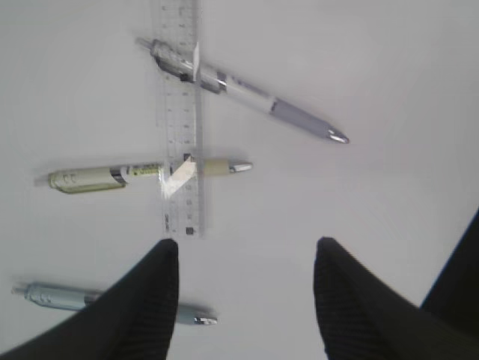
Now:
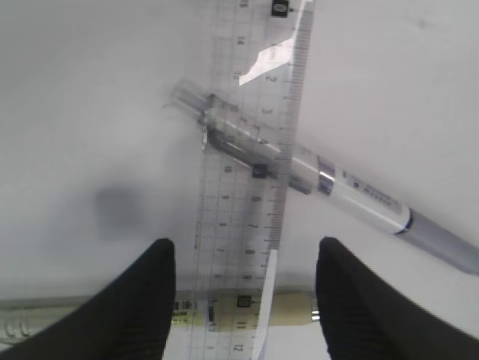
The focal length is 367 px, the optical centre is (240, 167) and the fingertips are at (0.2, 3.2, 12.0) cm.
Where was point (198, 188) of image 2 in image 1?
[154, 92]
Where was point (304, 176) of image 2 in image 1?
[210, 81]
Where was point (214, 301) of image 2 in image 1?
[171, 158]
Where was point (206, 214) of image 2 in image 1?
[159, 105]
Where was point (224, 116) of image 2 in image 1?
[162, 49]
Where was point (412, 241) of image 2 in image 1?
[280, 117]
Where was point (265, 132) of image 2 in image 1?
[183, 55]
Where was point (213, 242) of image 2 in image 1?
[165, 121]
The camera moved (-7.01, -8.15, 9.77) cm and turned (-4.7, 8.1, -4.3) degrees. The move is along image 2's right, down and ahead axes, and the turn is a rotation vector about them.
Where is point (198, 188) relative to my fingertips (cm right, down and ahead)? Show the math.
In image 1: (154, 92)
Lens distortion: small
Corrected for the turn = (154, 92) rotated by (4.7, -8.1, 4.3) degrees = (102, 47)
Parallax in y = 47 − 188 = -141 px
Pixels from centre = 47 − 167 = -120 px
Depth = (focal length × move down − pixels from centre × move ahead) / parallax = (367 × (-8.15) − (-120) × 9.77) / (-141) = (-2991.05 − (-1172.4)) / (-141) = -1818.65 / (-141) = 12.9 cm
Right of the camera = (x − centre x) × depth / focal length = (198 − 240) × 12.9 / 367 = -1.5 cm
Down from the camera = (y − centre y) × depth / focal length = (188 − 167) × 12.9 / 367 = 0.7 cm
Offset = (right, down, depth) − fingertips = (-1.5, 0.7, 12.9) − (0.2, 3.2, 12.0) = (-1.7, -2.5, 0.9) cm
Between the fingers? no
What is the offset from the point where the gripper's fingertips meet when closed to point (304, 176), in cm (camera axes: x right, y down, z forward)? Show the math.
In image 1: (210, 81)
Lens distortion: small
Corrected for the turn = (210, 81) rotated by (4.7, -8.1, 4.3) degrees = (164, 42)
Parallax in x = 164 − 304 = -140 px
Pixels from centre = 164 − 240 = -76 px
Depth = (focal length × move right − pixels from centre × move ahead) / parallax = (367 × (-7.01) − (-76) × 9.77) / (-140) = (-2572.67 − (-742.52)) / (-140) = -1830.15 / (-140) = 13.1 cm
Right of the camera = (x − centre x) × depth / focal length = (304 − 240) × 13.1 / 367 = 2.3 cm
Down from the camera = (y − centre y) × depth / focal length = (176 − 167) × 13.1 / 367 = 0.3 cm
Offset = (right, down, depth) − fingertips = (2.3, 0.3, 13.1) − (0.2, 3.2, 12.0) = (2.1, -2.9, 1.1) cm
Between the fingers? no
